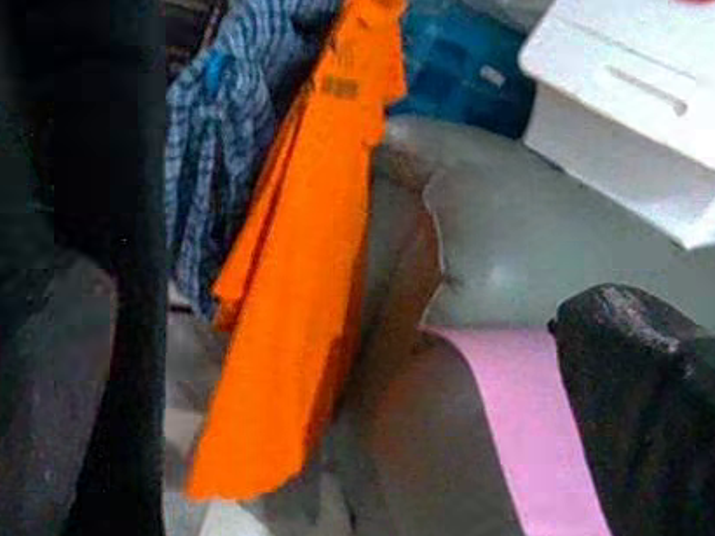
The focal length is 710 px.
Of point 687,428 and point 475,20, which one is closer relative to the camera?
point 687,428

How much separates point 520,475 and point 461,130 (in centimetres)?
51.2

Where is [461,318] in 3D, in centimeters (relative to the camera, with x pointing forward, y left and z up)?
(79.0, -11.1, -5.5)

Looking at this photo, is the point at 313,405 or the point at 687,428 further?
the point at 313,405

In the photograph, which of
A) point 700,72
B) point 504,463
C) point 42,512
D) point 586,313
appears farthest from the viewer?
point 700,72

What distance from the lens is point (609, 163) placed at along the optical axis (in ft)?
3.169

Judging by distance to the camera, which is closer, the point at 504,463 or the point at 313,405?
the point at 504,463

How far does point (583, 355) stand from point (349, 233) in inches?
31.08

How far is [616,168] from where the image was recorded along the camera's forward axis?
964 mm

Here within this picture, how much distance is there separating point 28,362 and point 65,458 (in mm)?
16

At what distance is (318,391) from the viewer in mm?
944

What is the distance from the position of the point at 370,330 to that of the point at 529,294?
0.745 feet

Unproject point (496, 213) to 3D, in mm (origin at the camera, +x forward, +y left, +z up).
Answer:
(826, -154, 61)

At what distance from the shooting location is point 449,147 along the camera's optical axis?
94.5 centimetres

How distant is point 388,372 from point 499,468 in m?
0.248

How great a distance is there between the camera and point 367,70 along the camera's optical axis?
2.600 feet

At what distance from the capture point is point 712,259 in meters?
0.966

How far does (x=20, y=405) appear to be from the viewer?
0.067 meters

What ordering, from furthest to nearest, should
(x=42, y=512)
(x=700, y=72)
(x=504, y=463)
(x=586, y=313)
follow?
(x=700, y=72)
(x=504, y=463)
(x=586, y=313)
(x=42, y=512)

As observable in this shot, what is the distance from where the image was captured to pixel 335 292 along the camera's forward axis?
902 mm

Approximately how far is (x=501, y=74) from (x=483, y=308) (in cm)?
44.0

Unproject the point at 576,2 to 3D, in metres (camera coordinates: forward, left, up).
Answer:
(0.959, -0.278, 0.341)

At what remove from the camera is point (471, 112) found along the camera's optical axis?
1.087 meters
